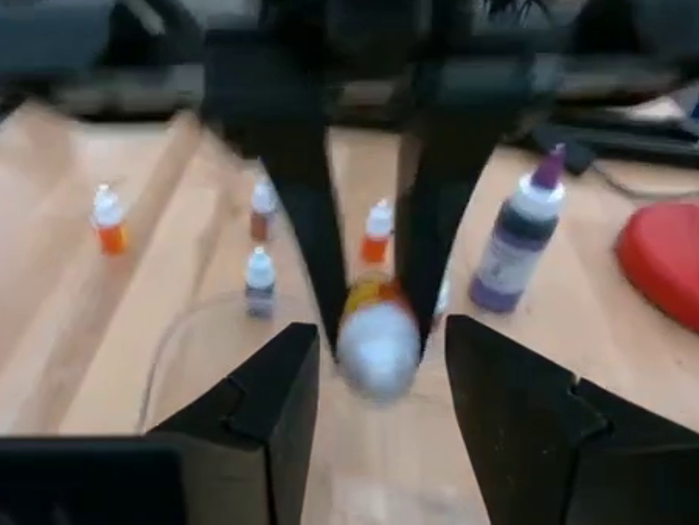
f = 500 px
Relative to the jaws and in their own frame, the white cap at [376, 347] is 0.1 cm to the left, 0.6 cm down and 0.2 cm forward.
